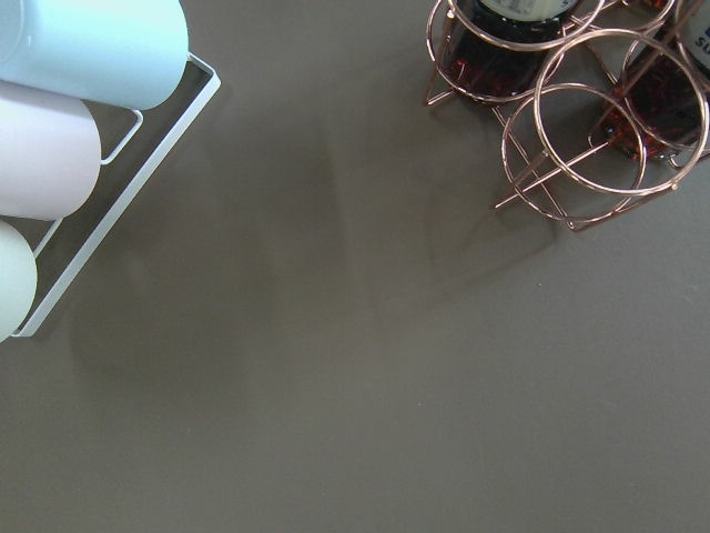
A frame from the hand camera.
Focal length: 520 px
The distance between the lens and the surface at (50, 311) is 35.5cm.
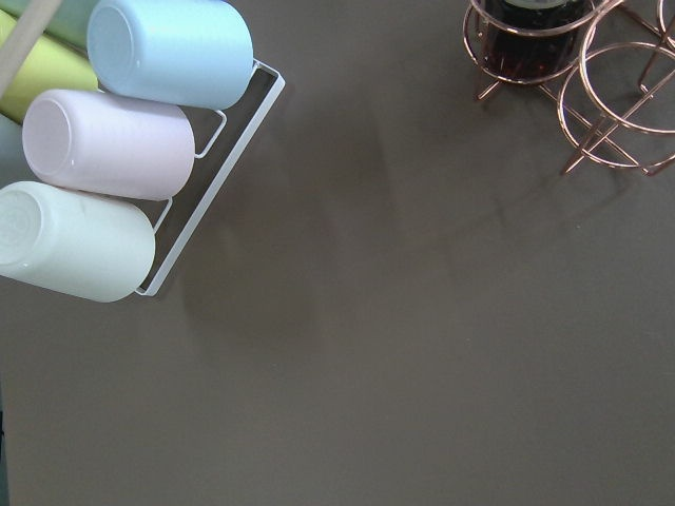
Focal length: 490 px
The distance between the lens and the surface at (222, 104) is 35.2cm.
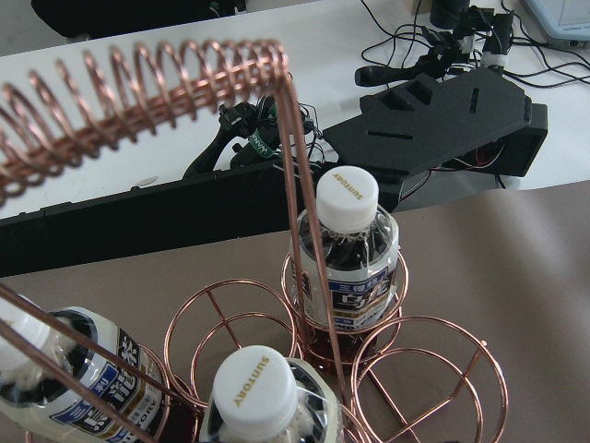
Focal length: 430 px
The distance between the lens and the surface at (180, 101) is 9.4cm.
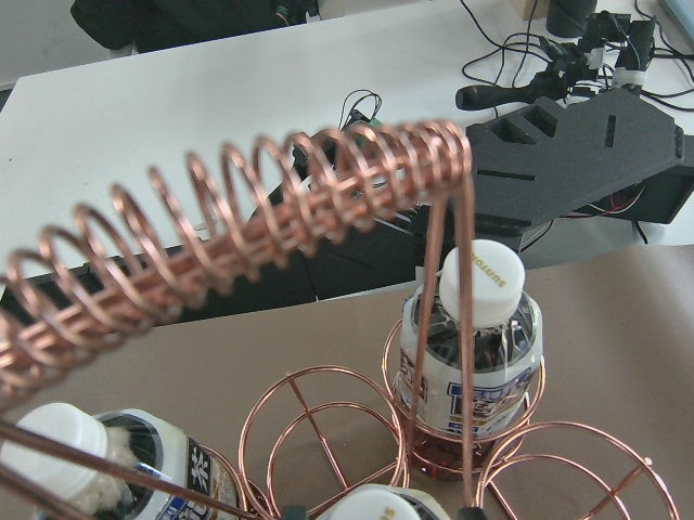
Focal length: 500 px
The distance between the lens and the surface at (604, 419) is 35.9cm.
